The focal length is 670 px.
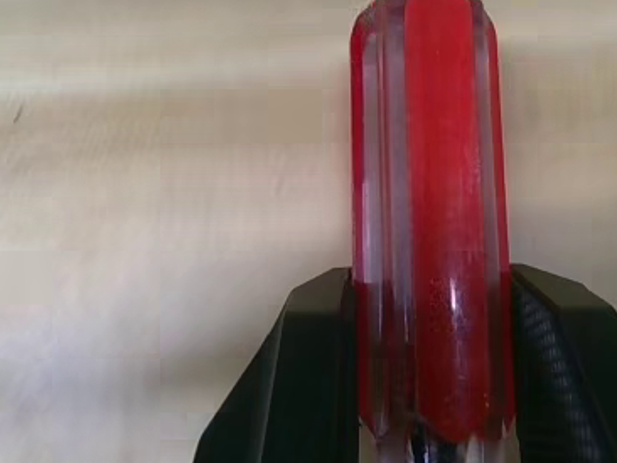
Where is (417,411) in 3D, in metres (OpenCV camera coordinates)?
(0.014, 0.023, 0.083)

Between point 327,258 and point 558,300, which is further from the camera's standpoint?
point 327,258

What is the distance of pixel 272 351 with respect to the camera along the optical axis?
7.4 centimetres

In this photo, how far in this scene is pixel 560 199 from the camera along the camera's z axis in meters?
0.106

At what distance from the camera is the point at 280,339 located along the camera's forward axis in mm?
75

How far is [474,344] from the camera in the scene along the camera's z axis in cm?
8.3

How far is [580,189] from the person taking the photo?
4.18 inches

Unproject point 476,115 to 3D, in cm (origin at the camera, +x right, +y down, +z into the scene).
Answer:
(2.3, -1.6, 9.1)

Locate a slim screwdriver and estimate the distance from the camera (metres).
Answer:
(429,256), 0.085 metres

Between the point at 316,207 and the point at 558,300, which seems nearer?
the point at 558,300

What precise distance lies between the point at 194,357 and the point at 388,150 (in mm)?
44

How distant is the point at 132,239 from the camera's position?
0.360 ft

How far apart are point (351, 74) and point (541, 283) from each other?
1.65 inches

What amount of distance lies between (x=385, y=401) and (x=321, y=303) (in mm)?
16

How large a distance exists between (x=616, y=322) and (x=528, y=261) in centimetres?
3.3

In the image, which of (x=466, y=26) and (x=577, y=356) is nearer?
(x=577, y=356)

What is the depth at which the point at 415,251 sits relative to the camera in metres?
0.086

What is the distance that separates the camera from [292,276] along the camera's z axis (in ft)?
0.352
